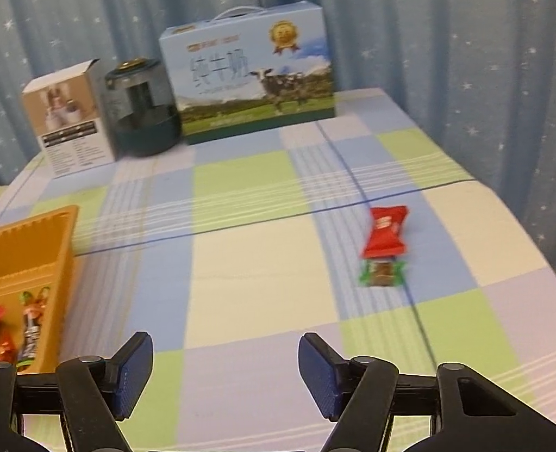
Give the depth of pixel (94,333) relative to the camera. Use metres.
0.388 metres
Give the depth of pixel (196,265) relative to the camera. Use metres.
0.456 metres
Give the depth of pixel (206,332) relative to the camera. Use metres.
0.377 metres
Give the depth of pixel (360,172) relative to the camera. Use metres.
0.563 metres
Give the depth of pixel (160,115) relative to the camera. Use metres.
0.681 metres
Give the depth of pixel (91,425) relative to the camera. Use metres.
0.062 metres
